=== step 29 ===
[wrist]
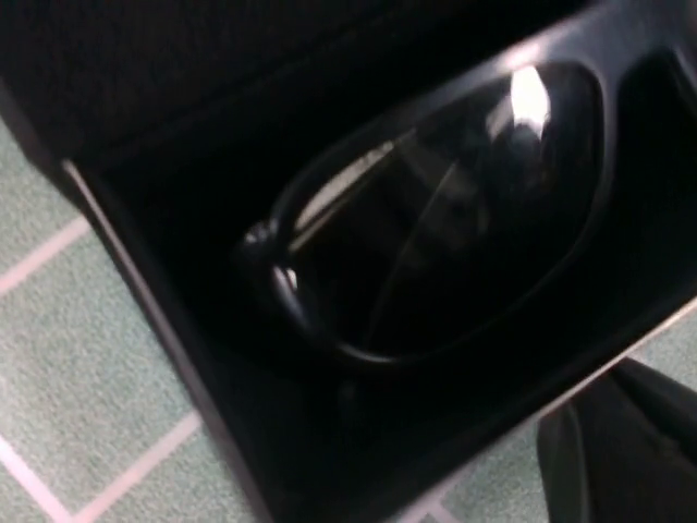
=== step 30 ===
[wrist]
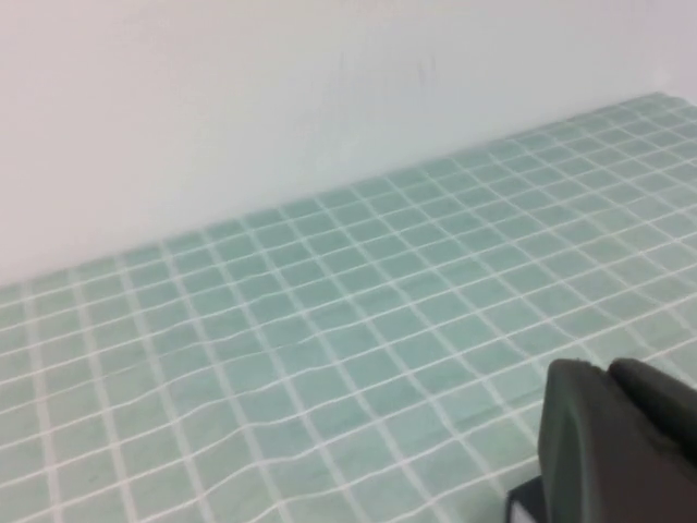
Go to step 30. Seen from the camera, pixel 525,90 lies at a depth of 839 mm.
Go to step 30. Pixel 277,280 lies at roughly 650 mm from the camera.
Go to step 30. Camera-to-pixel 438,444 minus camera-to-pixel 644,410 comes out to 381 mm.
